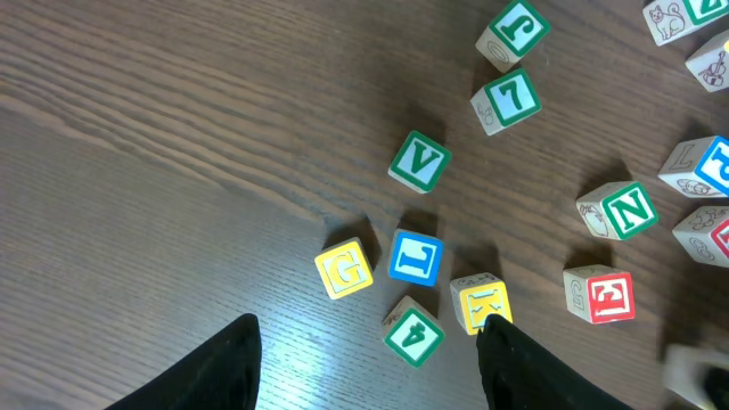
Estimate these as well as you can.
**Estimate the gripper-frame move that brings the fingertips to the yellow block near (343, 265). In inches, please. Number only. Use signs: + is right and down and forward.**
[-0.6, 2.6, 4.9]

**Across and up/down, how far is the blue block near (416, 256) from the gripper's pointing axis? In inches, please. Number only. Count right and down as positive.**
[1.2, 2.4]

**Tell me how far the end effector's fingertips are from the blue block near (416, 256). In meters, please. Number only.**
0.145

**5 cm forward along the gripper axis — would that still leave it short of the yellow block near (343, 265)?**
yes

